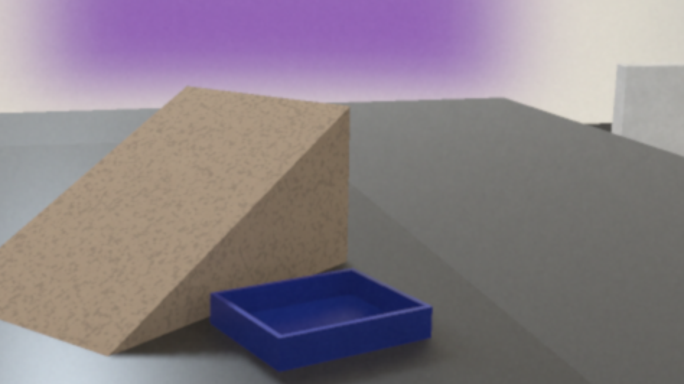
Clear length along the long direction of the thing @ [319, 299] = 76 millimetres
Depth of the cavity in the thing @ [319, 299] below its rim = 13 millimetres
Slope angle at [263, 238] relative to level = 90°
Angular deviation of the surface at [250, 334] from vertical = 0°
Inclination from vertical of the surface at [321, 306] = 88°
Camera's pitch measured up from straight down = 77°
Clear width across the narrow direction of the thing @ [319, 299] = 63 millimetres
